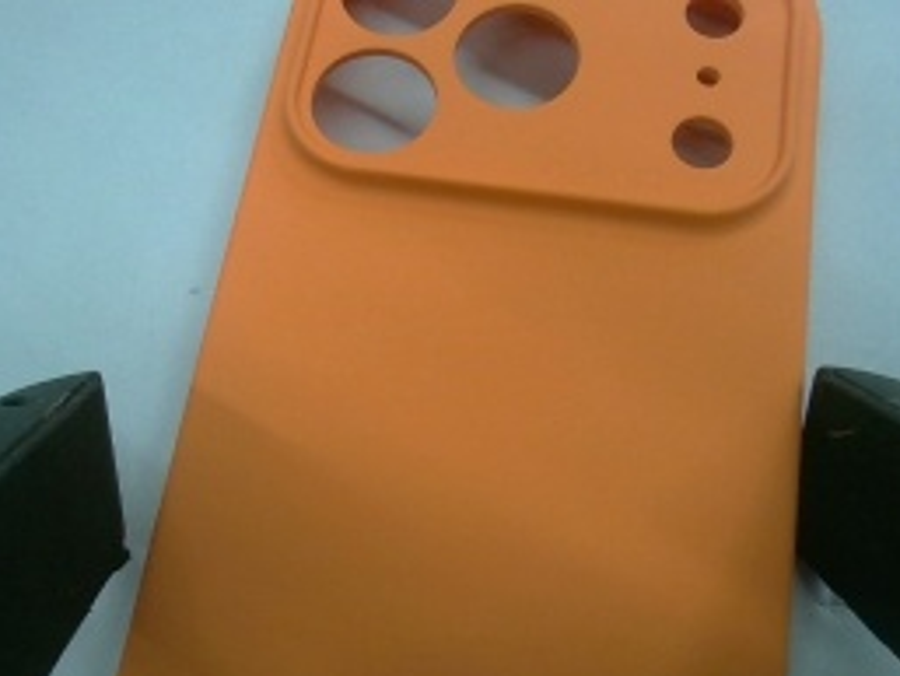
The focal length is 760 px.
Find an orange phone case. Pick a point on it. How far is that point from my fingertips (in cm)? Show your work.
Where the fingertips would meet: pixel (458, 464), depth ≈ 11.2 cm
Orange phone case: pixel (499, 492), depth ≈ 9.1 cm
Forward = object depth − fingertip depth = 9.1 − 11.2 = -2.1 cm
Right of the fingertips ≈ 0.3 cm
Down from the fingertips ≈ 0.2 cm
Distance = √(forward² + right² + down²) = √((-2.1)² + 0.3² + 0.2²) = 2.1 cm
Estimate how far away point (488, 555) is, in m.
0.09
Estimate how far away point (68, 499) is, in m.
0.08
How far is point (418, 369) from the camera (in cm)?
9.5
